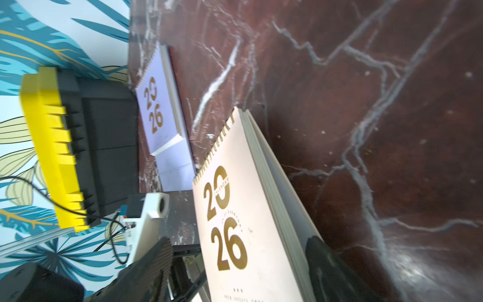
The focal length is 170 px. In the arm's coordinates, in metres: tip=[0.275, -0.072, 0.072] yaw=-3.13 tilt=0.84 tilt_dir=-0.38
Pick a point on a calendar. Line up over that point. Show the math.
Calendar: at (248, 209)
Going straight down, the gripper lands at: (260, 229)
Offset right in the image ≈ -0.015 m
Offset up in the image ≈ 0.005 m
Image right, in the arm's axes = (cos(yaw), sin(yaw)) = (cos(-3.13), sin(-3.13)) = (-1.000, -0.012)
Image up, in the arm's axes = (-sin(yaw), cos(yaw)) = (0.012, -1.000)
Move = offset right × image right + offset up × image up = -0.015 × (-1.000, -0.012) + 0.005 × (0.012, -1.000) = (0.015, -0.005) m
New position = tip + move = (0.275, -0.072) + (0.015, -0.005) = (0.290, -0.077) m
Distance to move = √(0.015² + (-0.005)²) = 0.016 m
Lined up before moving (within 0.02 m)? 0.016 < 0.02, so yes
